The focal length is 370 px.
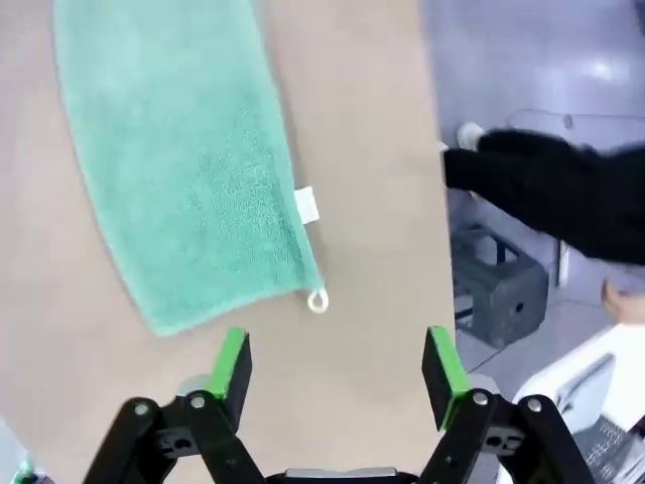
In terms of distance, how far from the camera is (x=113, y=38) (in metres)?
0.23

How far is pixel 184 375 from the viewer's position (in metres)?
0.34

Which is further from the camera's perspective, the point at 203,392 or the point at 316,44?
the point at 316,44

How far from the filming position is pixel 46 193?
0.847 ft

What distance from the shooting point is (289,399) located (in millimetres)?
382

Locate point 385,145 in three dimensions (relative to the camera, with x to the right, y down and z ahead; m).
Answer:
(0.055, -0.096, 0.322)

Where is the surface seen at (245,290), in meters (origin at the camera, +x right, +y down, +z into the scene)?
(-0.072, 0.036, 0.327)

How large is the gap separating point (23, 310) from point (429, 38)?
4.590 feet

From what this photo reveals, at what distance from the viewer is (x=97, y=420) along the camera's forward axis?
13.12 inches

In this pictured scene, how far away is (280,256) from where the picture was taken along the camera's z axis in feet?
1.05

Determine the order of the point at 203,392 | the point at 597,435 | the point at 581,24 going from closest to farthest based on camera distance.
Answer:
the point at 203,392 < the point at 597,435 < the point at 581,24

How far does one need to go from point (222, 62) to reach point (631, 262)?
2.711ft

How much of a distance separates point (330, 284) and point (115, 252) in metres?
0.20

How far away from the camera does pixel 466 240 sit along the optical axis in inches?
51.69

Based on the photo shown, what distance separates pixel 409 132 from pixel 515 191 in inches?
25.51

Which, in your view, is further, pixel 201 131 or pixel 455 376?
pixel 201 131

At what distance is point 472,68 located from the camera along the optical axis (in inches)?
48.13

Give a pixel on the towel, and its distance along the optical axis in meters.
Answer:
(181, 170), 0.285 meters
